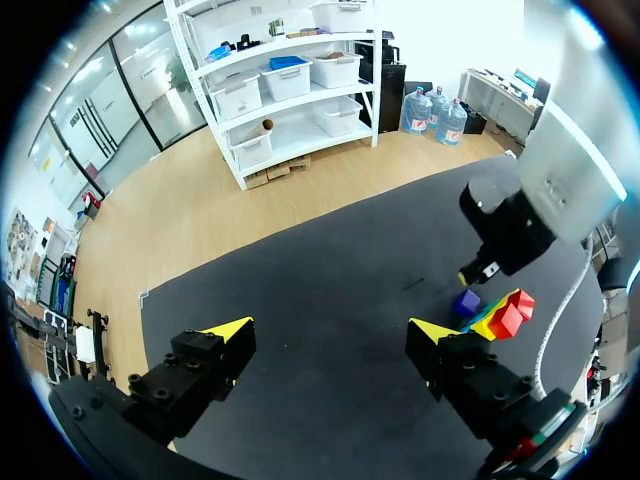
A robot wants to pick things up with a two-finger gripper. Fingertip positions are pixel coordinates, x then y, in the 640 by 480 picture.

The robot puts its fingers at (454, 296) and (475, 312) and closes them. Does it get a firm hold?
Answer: No

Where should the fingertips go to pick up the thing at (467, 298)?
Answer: [[453, 324], [471, 288]]

